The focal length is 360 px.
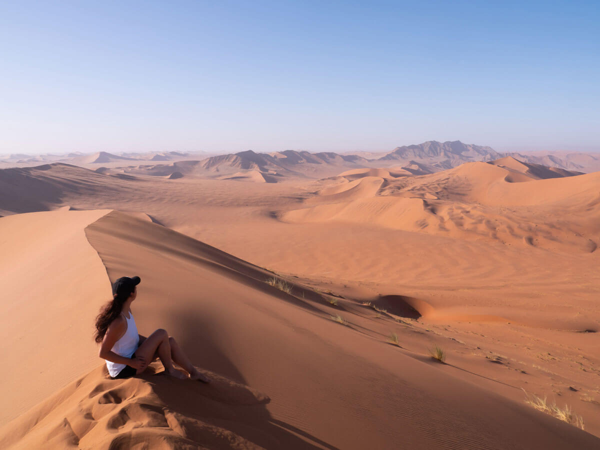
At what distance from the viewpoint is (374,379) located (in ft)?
11.4

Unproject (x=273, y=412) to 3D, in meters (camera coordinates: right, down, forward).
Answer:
(-0.20, 1.37, 2.60)

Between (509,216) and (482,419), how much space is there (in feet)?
59.8

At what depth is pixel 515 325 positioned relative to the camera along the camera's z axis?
880cm

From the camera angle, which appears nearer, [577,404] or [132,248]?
[577,404]

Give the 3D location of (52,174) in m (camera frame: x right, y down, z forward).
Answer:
(-23.43, -4.81, 33.75)

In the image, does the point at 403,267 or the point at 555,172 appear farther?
the point at 555,172

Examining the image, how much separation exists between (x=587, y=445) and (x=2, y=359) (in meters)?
5.74

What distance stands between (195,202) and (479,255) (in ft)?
77.6

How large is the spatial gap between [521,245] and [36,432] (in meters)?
18.1

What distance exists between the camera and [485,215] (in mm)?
19125

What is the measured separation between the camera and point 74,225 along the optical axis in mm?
8984

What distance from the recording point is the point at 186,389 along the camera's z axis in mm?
2496

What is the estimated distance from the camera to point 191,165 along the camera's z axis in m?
77.3

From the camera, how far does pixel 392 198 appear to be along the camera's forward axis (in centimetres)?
2517

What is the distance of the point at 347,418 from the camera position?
2768mm

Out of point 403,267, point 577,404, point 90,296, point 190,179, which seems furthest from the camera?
point 190,179

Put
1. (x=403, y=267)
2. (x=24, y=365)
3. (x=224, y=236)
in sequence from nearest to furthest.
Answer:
1. (x=24, y=365)
2. (x=403, y=267)
3. (x=224, y=236)

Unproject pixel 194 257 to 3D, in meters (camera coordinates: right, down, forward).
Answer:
(-2.32, 0.71, 7.85)

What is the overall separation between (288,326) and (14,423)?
266 cm

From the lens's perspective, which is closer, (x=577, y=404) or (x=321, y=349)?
(x=321, y=349)

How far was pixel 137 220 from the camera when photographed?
10094 millimetres

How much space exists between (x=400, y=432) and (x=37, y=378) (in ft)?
9.85
